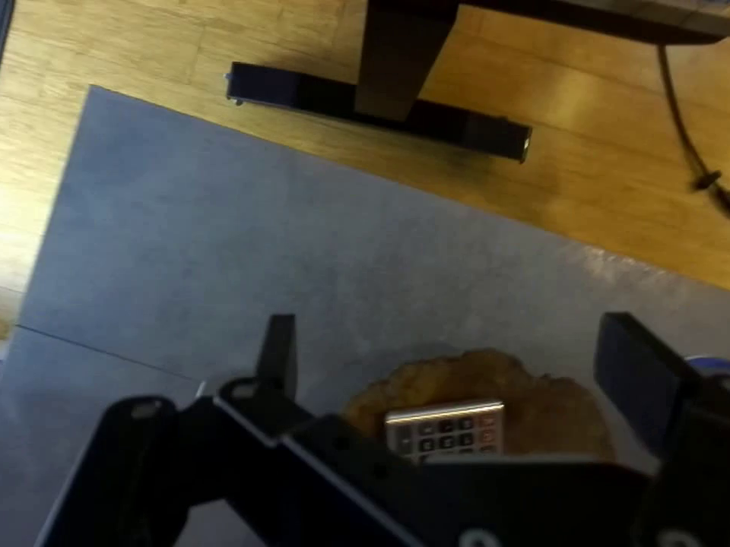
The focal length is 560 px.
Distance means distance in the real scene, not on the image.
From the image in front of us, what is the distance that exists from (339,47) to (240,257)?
858mm

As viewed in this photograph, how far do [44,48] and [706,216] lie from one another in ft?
4.91

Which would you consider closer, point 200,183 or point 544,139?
point 200,183

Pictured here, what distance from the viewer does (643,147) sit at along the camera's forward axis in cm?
126.1

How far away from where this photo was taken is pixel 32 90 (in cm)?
118.4

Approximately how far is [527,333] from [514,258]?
6.8cm

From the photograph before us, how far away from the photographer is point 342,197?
1.640 feet

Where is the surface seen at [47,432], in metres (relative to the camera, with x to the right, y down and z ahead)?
(-0.286, 0.144, 0.491)

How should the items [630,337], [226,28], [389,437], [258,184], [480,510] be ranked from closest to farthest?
[480,510]
[630,337]
[389,437]
[258,184]
[226,28]

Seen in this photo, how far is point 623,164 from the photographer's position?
1.26m

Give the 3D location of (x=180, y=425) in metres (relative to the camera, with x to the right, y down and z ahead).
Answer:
(-0.037, 0.030, 0.109)

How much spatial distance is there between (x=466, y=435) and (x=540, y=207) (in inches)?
34.65

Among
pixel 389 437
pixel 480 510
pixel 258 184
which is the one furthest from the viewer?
pixel 258 184

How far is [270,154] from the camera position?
495 millimetres

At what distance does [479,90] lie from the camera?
4.050 ft

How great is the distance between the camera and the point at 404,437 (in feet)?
1.52

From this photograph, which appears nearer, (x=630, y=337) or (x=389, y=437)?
(x=630, y=337)

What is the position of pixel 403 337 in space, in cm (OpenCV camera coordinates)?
(3.4, 5.8, 50.6)

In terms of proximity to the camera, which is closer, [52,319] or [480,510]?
[480,510]

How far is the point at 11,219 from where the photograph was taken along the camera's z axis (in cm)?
119.2

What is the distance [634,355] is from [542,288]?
1.240 ft

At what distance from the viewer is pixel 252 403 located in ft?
0.36

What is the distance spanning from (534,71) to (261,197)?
95.1 centimetres
